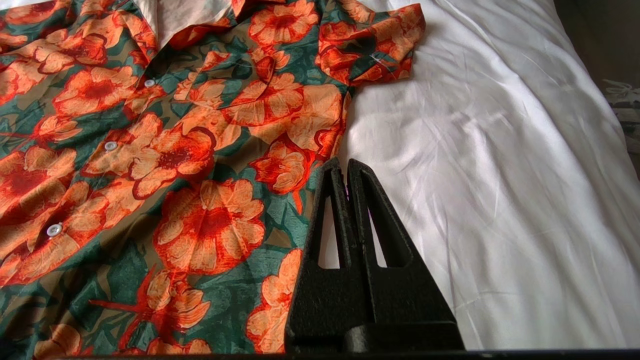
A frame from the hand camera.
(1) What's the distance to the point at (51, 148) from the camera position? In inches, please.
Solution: 14 in
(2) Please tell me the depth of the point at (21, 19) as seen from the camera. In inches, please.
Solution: 20 in
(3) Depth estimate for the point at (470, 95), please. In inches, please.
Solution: 15 in
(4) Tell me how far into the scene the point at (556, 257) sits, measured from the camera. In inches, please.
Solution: 11 in
